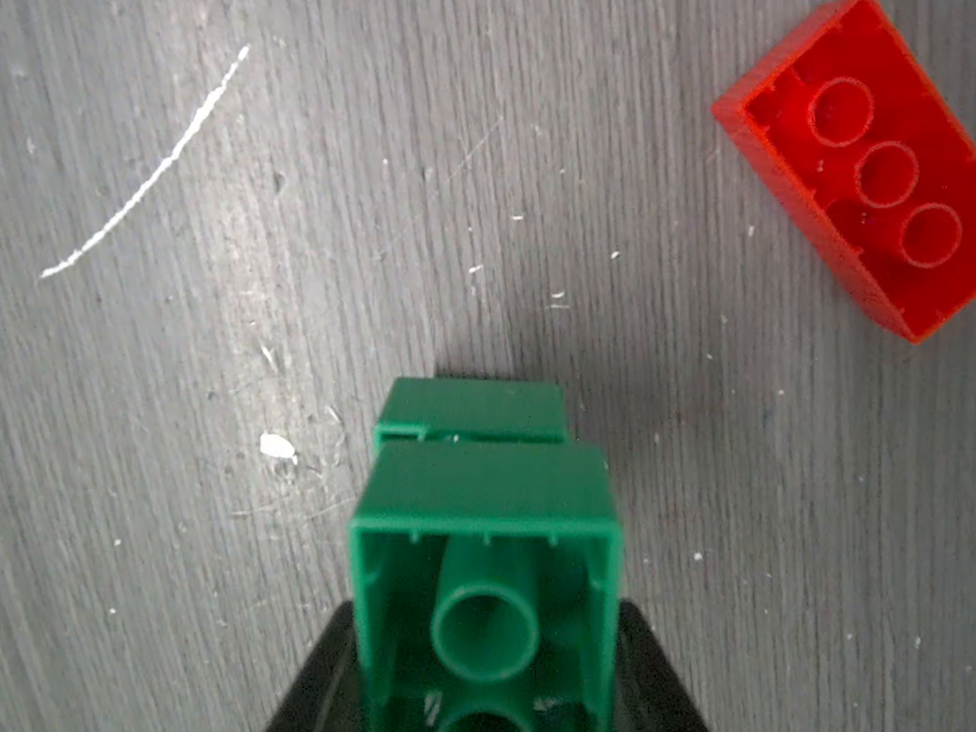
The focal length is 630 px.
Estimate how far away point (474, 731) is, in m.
0.083
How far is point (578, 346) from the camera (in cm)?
16.3
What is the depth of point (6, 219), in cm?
16.1
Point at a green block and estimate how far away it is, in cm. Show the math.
Position in the image: (485, 528)
Endpoints: (354, 604), (617, 604)
Size in pixels = 617 - 354 = 263 px
Actual size ≈ 3.1 cm
Depth = focal length · actual size / size in pixels = 630 · 3.1 / 263 = 7.4 cm
